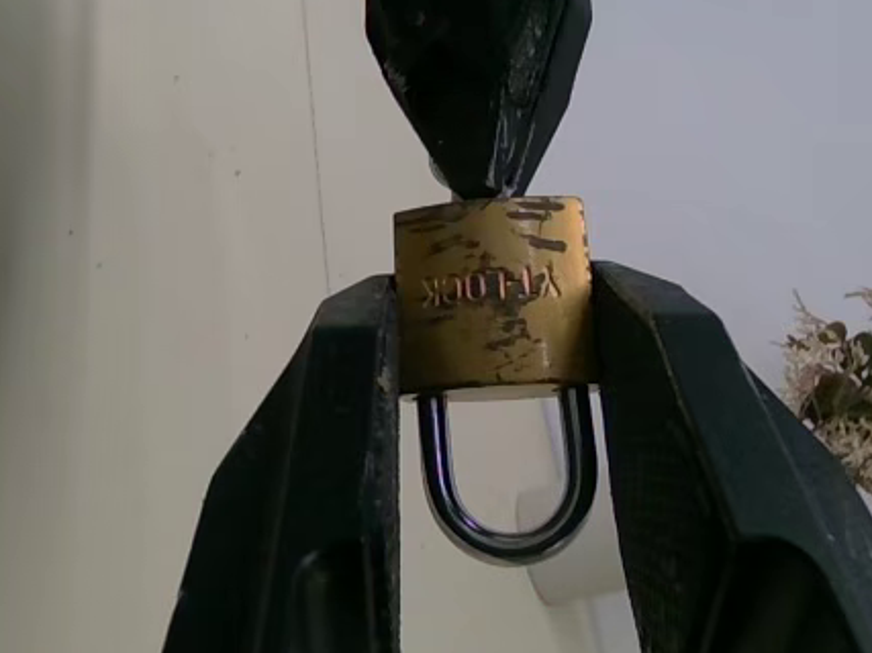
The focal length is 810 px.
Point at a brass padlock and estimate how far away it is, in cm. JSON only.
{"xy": [491, 272], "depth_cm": 9.4}
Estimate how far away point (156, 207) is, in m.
0.259
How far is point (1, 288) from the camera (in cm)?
19.4
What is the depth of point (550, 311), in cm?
9.3
